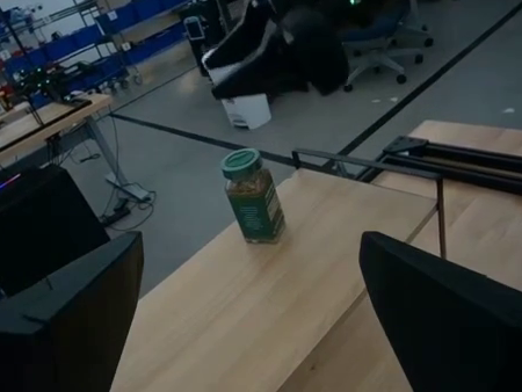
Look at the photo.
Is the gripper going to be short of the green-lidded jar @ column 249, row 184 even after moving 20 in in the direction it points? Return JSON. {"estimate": false}
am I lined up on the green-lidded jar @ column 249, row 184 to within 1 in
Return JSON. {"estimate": false}
